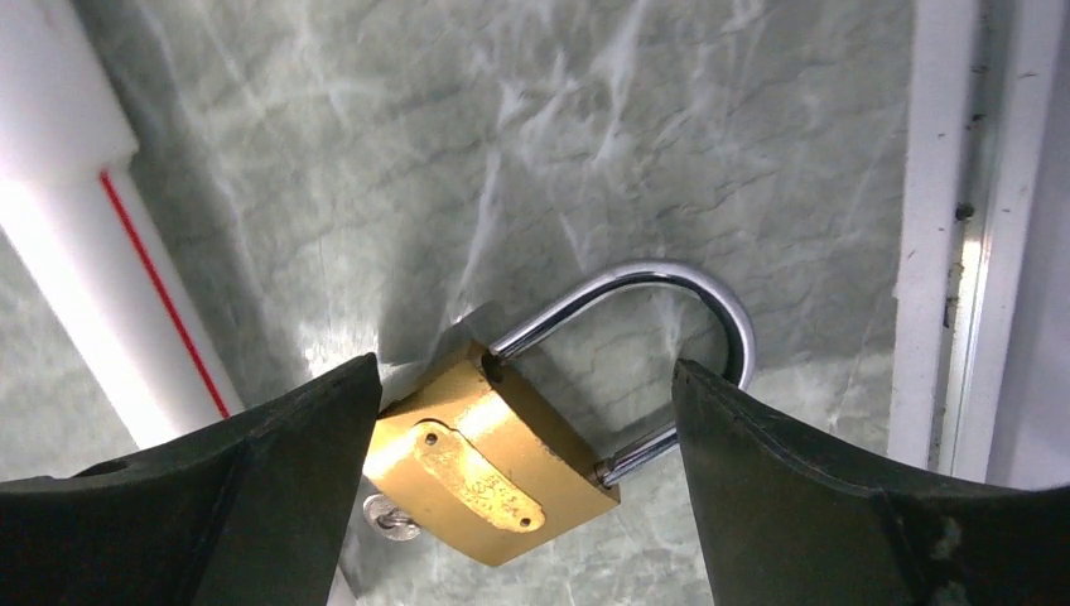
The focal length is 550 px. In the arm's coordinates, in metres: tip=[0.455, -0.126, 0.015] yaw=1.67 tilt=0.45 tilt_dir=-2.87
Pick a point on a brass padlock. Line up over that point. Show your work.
Brass padlock: pixel (486, 474)
Where the gripper would land: (523, 369)
Gap right in the image ≈ -0.008 m
Gap up in the image ≈ -0.024 m
Image right, in the arm's axes = (cos(yaw), sin(yaw)) = (cos(1.67), sin(1.67)) = (-0.099, 0.995)
Image up, in the arm's axes = (-sin(yaw), cos(yaw)) = (-0.995, -0.099)
Move = gap right × image right + gap up × image up = -0.008 × (-0.099, 0.995) + (-0.024) × (-0.995, -0.099) = (0.025, -0.006) m
Target = tip + move = (0.455, -0.126) + (0.025, -0.006) = (0.480, -0.132) m
Distance to move = √(0.025² + (-0.006)²) = 0.026 m
Lined up before moving (within 0.02 m)? 0.026 ≥ 0.02, so no
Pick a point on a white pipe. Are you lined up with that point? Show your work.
White pipe: pixel (87, 251)
Where the gripper would land: (523, 369)
Gap right in the image ≈ -0.091 m
Gap up in the image ≈ 0.040 m
Image right, in the arm's axes = (cos(yaw), sin(yaw)) = (cos(1.67), sin(1.67)) = (-0.099, 0.995)
Image up, in the arm's axes = (-sin(yaw), cos(yaw)) = (-0.995, -0.099)
Move = gap right × image right + gap up × image up = -0.091 × (-0.099, 0.995) + 0.040 × (-0.995, -0.099) = (-0.031, -0.095) m
Target = tip + move = (0.455, -0.126) + (-0.031, -0.095) = (0.424, -0.221) m
Distance to move = √((-0.031)² + (-0.095)²) = 0.100 m
Lined up (within 0.02 m)? 0.100 ≥ 0.02, so no
